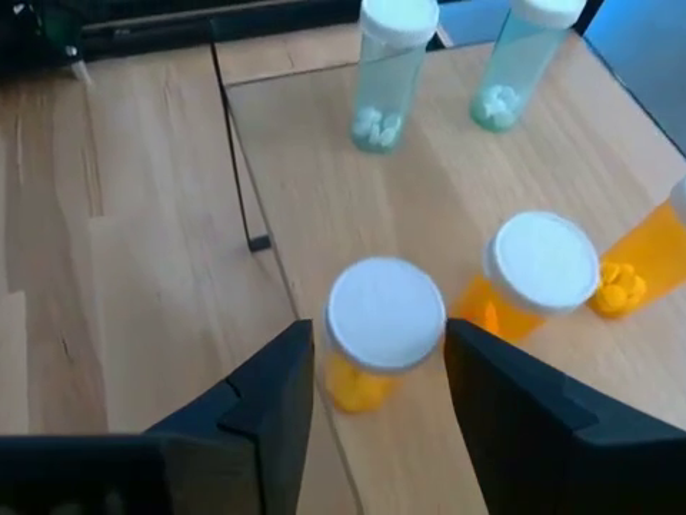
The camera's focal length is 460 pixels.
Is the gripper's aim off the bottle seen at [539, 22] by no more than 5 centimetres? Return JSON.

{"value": false}

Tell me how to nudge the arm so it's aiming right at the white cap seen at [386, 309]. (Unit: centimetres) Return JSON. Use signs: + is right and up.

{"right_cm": -0.1, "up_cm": 0.9}

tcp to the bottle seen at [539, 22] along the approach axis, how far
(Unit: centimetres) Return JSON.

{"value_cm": 9.2}

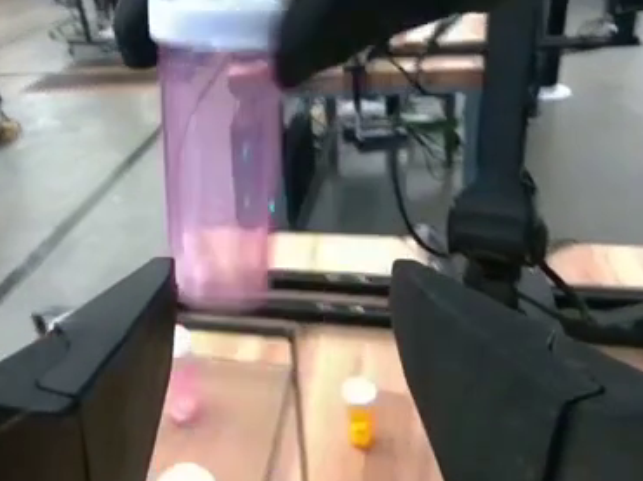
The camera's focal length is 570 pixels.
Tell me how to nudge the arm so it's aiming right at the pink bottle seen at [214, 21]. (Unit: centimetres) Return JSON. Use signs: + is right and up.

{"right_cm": -1.5, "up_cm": 4.9}

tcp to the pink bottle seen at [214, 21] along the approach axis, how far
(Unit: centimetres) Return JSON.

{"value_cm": 1.1}

